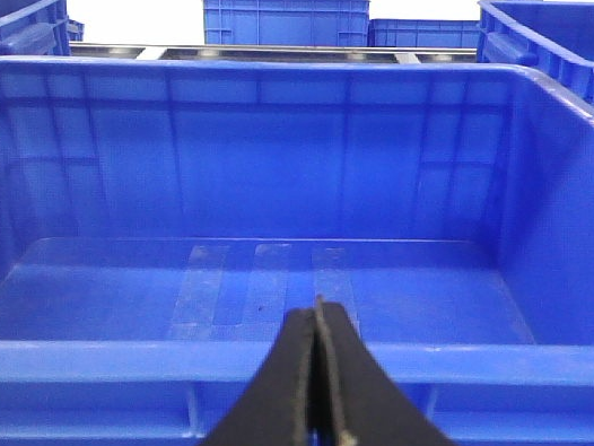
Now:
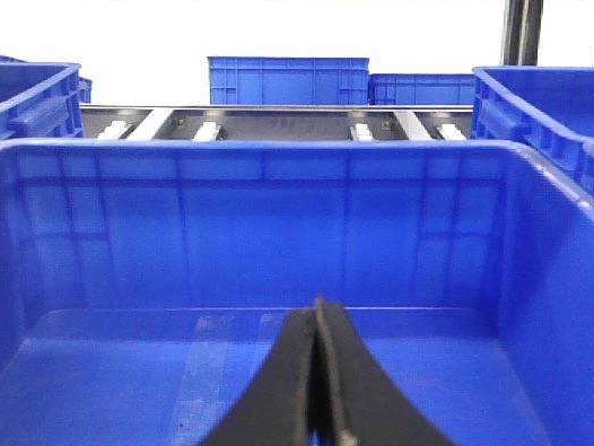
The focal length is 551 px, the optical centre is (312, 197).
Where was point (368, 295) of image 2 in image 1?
[366, 227]
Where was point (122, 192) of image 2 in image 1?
[112, 115]
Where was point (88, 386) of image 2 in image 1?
[80, 310]
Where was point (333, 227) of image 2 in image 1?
[332, 155]
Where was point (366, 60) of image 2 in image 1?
[366, 2]
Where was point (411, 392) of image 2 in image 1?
[408, 318]
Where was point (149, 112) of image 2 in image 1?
[141, 50]
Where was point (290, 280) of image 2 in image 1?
[287, 211]
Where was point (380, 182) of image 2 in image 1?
[381, 107]
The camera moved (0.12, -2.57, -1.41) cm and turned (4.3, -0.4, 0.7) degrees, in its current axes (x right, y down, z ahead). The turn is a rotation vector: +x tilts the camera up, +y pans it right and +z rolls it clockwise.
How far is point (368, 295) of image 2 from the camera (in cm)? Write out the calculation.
In image 1: (366, 227)
Lens distortion: small
With the camera's turn undone = (366, 227) rotated by (-4.3, 0.4, -0.7) degrees = (371, 268)
Parallax in y = 268 - 295 = -27 px
Pixels from centre = 268 - 197 = 71 px
Depth = (focal length * move down - pixels from centre * move ahead) / parallax = (551 * (-2.57) - 71 * (-1.41)) / (-27) = (-1416.07 - (-100.11)) / (-27) = -1315.96 / (-27) = 48.7 cm
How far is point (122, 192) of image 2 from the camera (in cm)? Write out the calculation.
In image 1: (112, 115)
Lens distortion: small
With the camera's turn undone = (112, 115) rotated by (-4.3, 0.4, -0.7) degrees = (117, 159)
Parallax in y = 159 - 192 = -33 px
Pixels from centre = 159 - 197 = -38 px
Depth = (focal length * move down - pixels from centre * move ahead) / parallax = (551 * (-2.57) - (-38) * (-1.41)) / (-33) = (-1416.07 - 53.58) / (-33) = -1469.65 / (-33) = 44.5 cm
